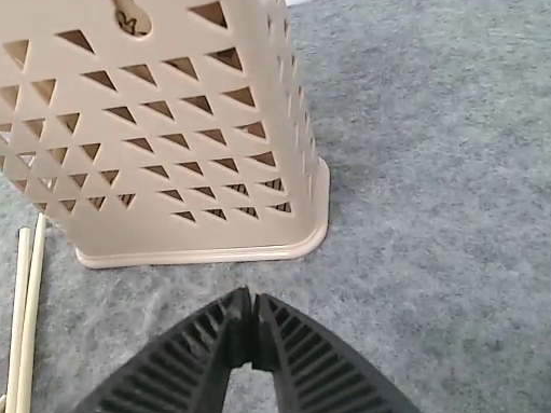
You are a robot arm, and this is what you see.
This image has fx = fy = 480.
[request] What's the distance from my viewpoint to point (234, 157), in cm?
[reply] 19.6 cm
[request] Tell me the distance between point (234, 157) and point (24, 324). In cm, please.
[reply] 14.6 cm
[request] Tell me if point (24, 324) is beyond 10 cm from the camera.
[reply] Yep
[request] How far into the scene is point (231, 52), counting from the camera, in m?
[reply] 0.164 m
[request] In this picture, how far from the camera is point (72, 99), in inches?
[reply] 7.2 in
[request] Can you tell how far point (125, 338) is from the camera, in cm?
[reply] 23.2 cm
